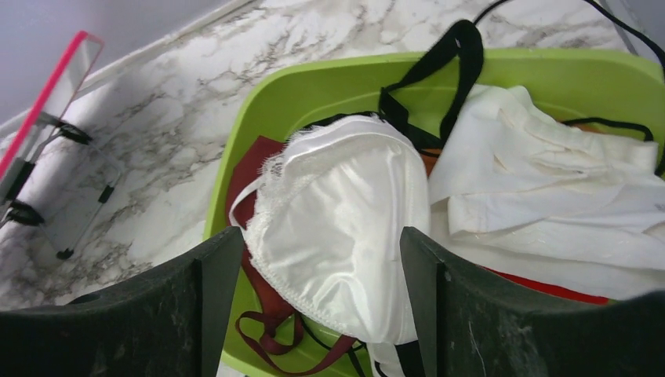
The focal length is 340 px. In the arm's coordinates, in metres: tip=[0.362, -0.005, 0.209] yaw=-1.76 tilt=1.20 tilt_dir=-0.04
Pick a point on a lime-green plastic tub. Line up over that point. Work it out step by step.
Lime-green plastic tub: at (583, 82)
Where the gripper would land: (373, 254)
Offset right in the image ≈ 0.158 m
Offset up in the image ≈ 0.124 m
Image right, in the arm's axes = (cos(yaw), sin(yaw)) = (cos(-1.76), sin(-1.76)) = (-0.188, -0.982)
Image up, in the arm's axes = (-sin(yaw), cos(yaw)) = (0.982, -0.188)
Move = offset right × image right + offset up × image up = 0.158 × (-0.188, -0.982) + 0.124 × (0.982, -0.188) = (0.092, -0.178) m
New position = tip + move = (0.362, -0.005) + (0.092, -0.178) = (0.454, -0.183) m
Distance to move = √(0.092² + (-0.178)²) = 0.200 m
Lined up already (within 0.02 m)? 0.200 ≥ 0.02, so no
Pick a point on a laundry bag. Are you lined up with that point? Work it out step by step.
Laundry bag: at (421, 137)
Where the gripper would land: (373, 254)
Offset right in the image ≈ 0.033 m
Offset up in the image ≈ 0.116 m
Image right, in the arm's axes = (cos(yaw), sin(yaw)) = (cos(-1.76), sin(-1.76)) = (-0.188, -0.982)
Image up, in the arm's axes = (-sin(yaw), cos(yaw)) = (0.982, -0.188)
Move = offset right × image right + offset up × image up = 0.033 × (-0.188, -0.982) + 0.116 × (0.982, -0.188) = (0.108, -0.054) m
New position = tip + move = (0.362, -0.005) + (0.108, -0.054) = (0.470, -0.059) m
Distance to move = √(0.108² + (-0.054)²) = 0.121 m
Lined up (within 0.02 m)? 0.121 ≥ 0.02, so no
